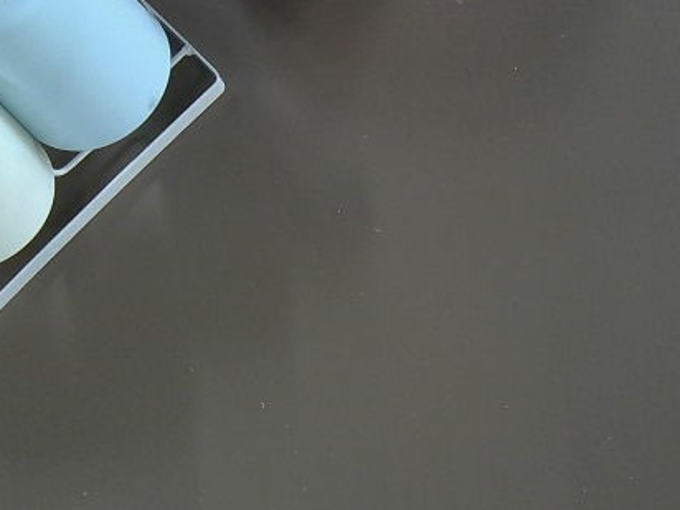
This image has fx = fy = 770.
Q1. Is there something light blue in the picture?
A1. Yes, there is a light blue rounded object in the top left corner.

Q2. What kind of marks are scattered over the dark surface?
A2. Tiny pale specks

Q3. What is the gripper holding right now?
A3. Nothing that can be seen

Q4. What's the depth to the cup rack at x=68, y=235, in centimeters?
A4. 41.9

